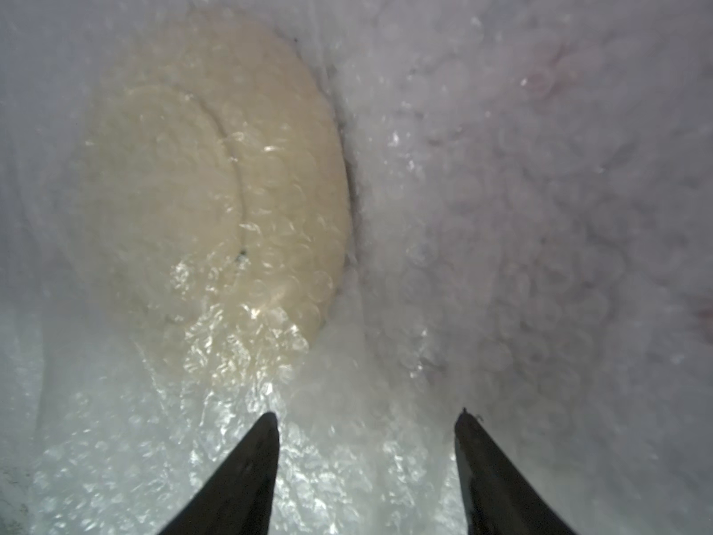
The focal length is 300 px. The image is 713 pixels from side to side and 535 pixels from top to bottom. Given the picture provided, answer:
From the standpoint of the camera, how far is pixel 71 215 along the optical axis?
0.199 metres

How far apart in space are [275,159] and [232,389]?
110 millimetres

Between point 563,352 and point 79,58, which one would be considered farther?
point 79,58

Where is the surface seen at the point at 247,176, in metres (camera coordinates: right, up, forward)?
(-0.046, 0.036, 0.128)

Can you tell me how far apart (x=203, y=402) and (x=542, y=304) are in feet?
0.565

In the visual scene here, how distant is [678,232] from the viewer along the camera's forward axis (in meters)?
0.075

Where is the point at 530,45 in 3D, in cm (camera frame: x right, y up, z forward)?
(5.0, 5.9, 8.3)

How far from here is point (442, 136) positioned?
9.7 cm

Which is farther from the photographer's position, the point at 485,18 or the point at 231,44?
the point at 231,44

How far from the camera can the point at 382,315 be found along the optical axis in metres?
0.115

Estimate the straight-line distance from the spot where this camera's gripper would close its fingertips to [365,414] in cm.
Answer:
3.0

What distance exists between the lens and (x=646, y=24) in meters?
0.072

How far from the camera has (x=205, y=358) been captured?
16.1 cm

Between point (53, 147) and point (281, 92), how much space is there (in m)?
0.184

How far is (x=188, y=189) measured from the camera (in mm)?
142

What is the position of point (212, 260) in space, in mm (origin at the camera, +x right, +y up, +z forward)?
(-67, 3, 143)

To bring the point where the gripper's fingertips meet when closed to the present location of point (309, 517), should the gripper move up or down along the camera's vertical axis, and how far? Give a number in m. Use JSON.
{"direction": "down", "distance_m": 0.064}

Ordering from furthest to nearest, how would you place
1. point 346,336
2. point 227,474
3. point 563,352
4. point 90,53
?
1. point 90,53
2. point 346,336
3. point 563,352
4. point 227,474

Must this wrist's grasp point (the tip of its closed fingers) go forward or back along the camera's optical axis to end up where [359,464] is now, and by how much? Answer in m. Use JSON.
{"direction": "forward", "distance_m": 0.034}

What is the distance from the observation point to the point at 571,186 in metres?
0.084

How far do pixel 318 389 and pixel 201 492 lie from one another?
0.232ft

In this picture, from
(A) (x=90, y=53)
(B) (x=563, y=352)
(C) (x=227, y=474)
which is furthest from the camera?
(A) (x=90, y=53)

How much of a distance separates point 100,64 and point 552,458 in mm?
269

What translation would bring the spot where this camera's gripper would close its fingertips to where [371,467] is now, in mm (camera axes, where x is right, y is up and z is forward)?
(3, -29, 31)

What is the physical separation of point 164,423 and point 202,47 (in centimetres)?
19.4

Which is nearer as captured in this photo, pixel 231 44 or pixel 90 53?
pixel 231 44

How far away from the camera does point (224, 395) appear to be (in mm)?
160
